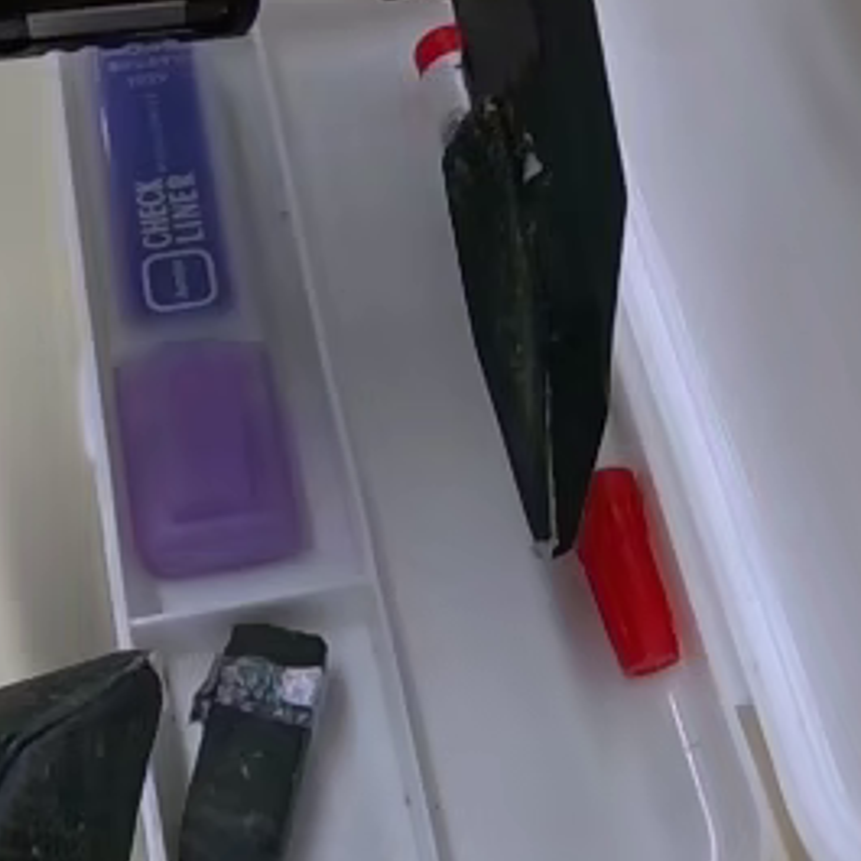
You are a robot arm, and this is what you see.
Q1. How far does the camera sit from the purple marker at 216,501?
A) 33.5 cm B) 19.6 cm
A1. B

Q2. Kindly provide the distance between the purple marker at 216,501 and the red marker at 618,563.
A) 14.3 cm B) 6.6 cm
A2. B

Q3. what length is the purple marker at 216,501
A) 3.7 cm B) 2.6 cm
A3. A

